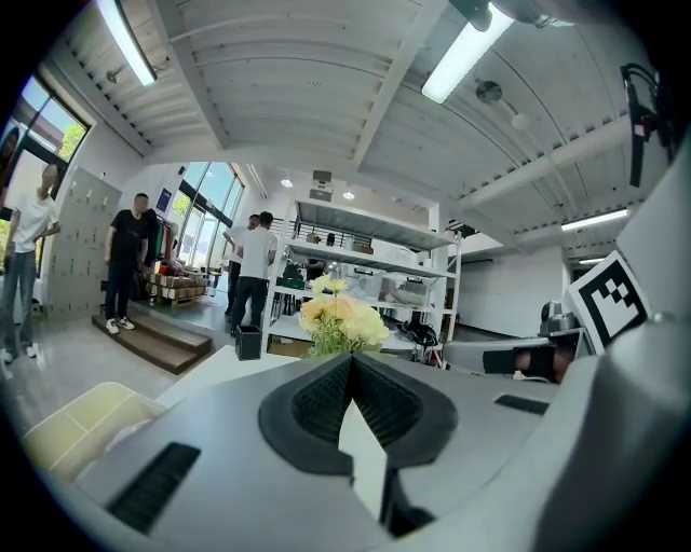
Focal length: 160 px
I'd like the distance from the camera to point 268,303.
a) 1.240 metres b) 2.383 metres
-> a)
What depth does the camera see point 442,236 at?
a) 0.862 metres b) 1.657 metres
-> b)
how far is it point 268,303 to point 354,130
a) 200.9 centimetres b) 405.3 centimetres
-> a)
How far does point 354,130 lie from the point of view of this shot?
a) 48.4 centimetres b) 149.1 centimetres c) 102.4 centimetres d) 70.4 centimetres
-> b)
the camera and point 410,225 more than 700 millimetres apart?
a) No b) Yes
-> b)
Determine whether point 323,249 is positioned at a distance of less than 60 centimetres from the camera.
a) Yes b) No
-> b)
